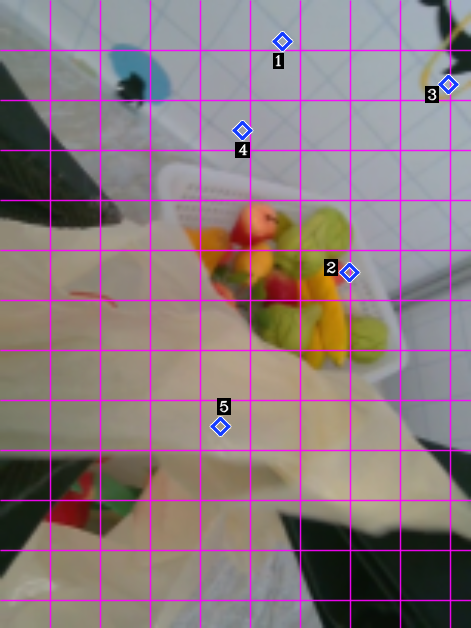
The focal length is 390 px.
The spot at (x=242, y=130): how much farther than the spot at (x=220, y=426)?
Approximately 19.9 inches
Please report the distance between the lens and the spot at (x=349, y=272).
Approximately 22.8 inches
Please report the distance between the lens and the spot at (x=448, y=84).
Approximately 19.1 inches
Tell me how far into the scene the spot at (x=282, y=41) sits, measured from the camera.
Approximately 18.6 inches
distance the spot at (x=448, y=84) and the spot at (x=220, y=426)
Approximately 23.2 inches
